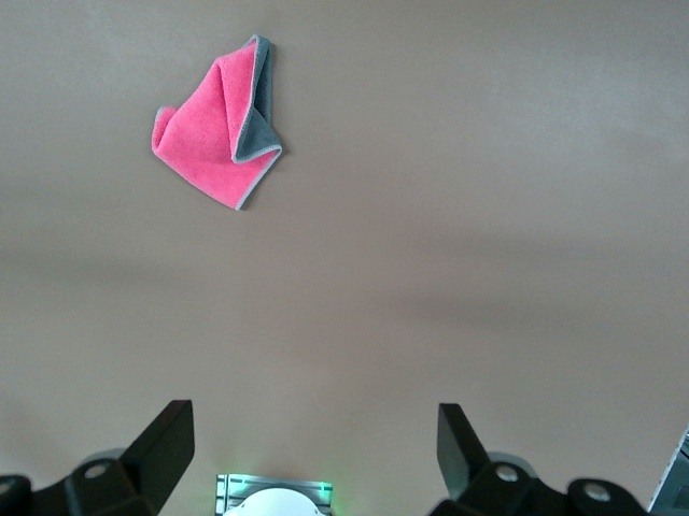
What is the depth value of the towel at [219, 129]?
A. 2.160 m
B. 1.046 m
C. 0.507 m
C
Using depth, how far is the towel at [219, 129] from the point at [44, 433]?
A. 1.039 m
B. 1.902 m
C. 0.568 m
C
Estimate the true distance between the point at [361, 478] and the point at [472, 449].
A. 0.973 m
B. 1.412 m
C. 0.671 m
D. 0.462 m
C
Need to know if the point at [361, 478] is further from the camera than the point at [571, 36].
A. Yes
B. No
A
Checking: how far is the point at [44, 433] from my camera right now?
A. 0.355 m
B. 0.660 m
B
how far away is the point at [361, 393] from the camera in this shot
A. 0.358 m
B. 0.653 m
B
